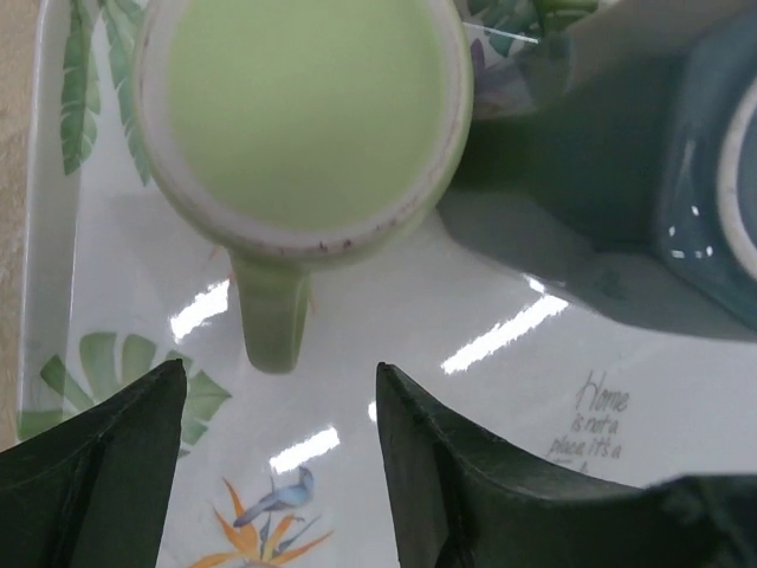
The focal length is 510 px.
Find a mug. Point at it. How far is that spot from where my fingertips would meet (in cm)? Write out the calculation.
Where the fingertips would meet: at (279, 372), depth ≈ 14.8 cm
Mug: at (304, 111), depth ≈ 8.5 cm
Forward = object depth - fingertip depth = 8.5 - 14.8 = -6.3 cm
Right of the fingertips ≈ 0.8 cm
Down from the fingertips ≈ -5.4 cm
Distance = √(forward² + right² + down²) = √((-6.3)² + 0.8² + (-5.4)²) = 8.3 cm
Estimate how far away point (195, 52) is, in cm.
8.3
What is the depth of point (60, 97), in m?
0.18
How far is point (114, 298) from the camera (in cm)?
20.2
